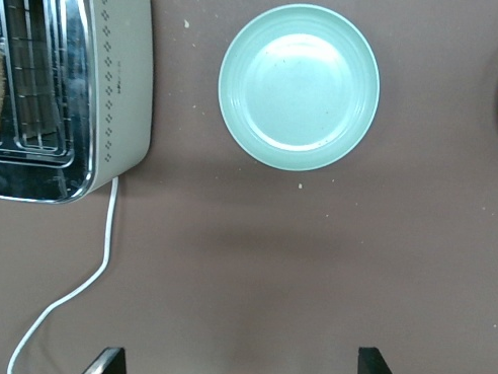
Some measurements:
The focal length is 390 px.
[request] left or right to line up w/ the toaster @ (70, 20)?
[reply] Left.
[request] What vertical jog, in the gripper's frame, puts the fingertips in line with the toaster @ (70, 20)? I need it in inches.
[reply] Up by 8.0in.
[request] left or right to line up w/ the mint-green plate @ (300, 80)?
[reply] Right.
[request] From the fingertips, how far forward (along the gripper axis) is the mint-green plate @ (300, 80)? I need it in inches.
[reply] ~13.8in.
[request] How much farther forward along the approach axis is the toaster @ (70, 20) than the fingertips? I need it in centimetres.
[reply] ~17.7cm.
